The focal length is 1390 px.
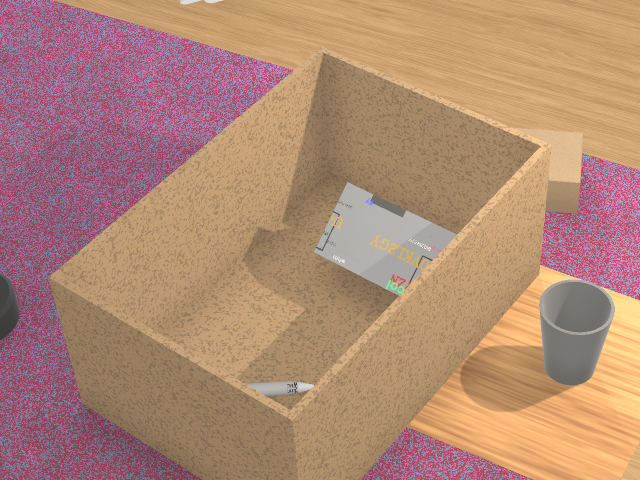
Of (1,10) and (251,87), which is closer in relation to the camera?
(251,87)

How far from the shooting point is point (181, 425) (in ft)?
3.872

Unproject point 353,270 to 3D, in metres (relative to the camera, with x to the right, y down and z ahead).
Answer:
(0.032, 0.029, 1.320)

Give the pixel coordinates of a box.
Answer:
[380, 240]

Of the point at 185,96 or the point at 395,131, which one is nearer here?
the point at 395,131

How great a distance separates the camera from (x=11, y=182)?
1508 millimetres

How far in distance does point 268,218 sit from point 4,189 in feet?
0.992

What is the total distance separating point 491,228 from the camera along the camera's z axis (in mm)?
1220

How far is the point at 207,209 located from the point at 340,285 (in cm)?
15.8

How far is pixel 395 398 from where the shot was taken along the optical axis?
1.201 metres

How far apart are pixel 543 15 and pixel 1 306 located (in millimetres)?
2044

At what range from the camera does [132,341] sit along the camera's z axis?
1141 mm

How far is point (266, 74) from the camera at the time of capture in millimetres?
1619

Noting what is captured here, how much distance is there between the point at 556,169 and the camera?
1.417 metres

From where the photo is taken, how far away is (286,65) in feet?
9.967

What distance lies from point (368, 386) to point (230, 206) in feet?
0.927

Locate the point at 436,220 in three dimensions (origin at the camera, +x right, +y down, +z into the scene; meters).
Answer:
(0.118, -0.020, 1.415)
